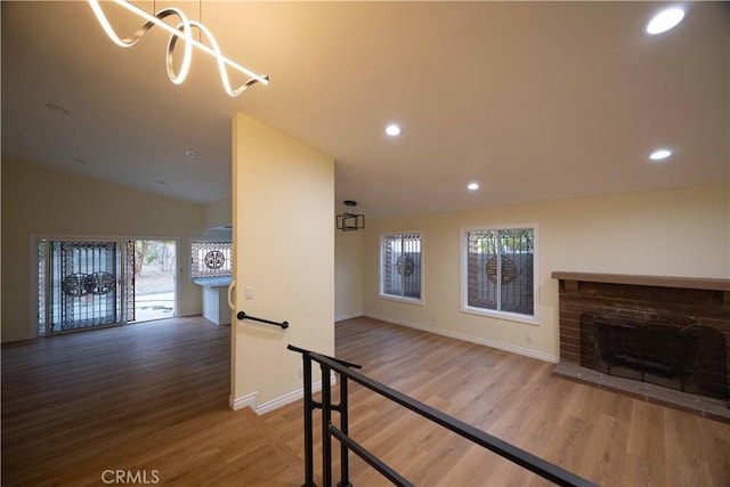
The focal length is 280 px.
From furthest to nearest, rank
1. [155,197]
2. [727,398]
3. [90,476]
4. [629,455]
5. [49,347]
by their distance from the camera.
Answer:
[155,197], [49,347], [727,398], [629,455], [90,476]

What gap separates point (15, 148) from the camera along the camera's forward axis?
13.6 ft

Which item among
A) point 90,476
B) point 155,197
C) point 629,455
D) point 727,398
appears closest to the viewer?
point 90,476

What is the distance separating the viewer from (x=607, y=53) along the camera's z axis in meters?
1.58

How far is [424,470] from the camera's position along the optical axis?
2043mm

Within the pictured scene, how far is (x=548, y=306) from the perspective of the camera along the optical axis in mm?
4109

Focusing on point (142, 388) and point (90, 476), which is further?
point (142, 388)

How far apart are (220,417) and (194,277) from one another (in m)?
5.45

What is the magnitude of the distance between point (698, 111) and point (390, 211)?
4187 millimetres

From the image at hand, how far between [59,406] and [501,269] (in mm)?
5850

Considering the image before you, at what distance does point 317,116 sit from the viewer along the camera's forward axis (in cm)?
247

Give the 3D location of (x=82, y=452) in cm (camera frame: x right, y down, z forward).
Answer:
(-215, 159, 210)

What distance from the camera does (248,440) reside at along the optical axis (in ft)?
6.72

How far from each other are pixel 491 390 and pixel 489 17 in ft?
11.5

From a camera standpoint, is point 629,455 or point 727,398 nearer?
point 629,455

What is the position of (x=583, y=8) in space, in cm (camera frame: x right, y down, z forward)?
(108, -116, 136)

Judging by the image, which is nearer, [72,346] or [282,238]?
[282,238]

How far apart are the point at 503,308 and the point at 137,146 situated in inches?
232

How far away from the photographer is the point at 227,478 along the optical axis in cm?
170

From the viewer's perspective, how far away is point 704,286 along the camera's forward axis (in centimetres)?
289

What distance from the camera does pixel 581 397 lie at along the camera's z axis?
307cm

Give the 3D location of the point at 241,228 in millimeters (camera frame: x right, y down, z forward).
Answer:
(-1100, -132, 2447)

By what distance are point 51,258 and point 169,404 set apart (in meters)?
4.75
